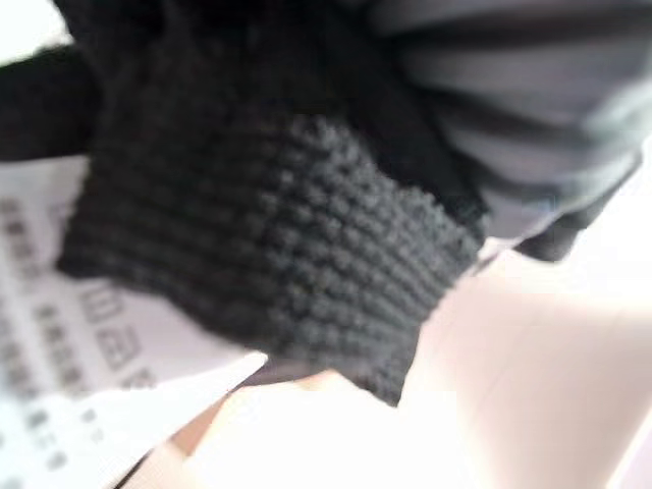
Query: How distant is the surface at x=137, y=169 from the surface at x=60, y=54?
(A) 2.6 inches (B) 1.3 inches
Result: A
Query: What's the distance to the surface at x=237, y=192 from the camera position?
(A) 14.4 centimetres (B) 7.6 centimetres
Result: B
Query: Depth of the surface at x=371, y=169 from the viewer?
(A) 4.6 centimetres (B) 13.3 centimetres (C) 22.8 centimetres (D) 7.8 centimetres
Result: D
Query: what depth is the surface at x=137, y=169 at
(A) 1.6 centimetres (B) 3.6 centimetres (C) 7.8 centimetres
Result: C
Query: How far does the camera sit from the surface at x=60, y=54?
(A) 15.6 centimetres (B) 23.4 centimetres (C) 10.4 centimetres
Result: C
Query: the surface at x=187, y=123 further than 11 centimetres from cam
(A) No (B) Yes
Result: A
